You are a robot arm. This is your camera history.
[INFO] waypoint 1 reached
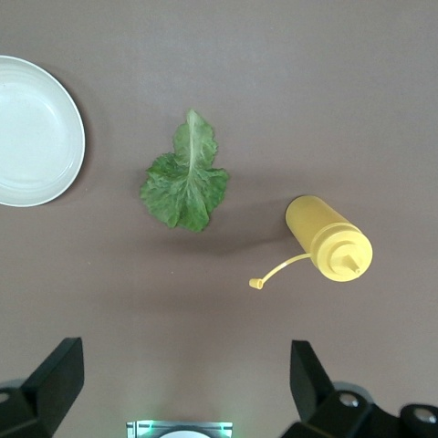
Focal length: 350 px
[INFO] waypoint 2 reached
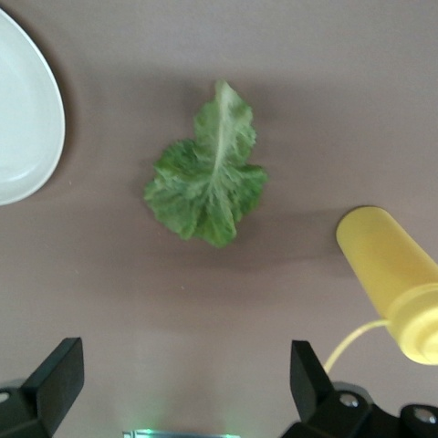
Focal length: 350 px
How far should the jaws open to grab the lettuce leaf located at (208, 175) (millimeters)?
around 107 mm
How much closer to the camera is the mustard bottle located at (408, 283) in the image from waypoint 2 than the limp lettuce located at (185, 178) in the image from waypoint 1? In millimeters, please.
225 mm
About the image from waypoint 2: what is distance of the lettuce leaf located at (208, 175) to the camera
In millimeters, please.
around 360 mm
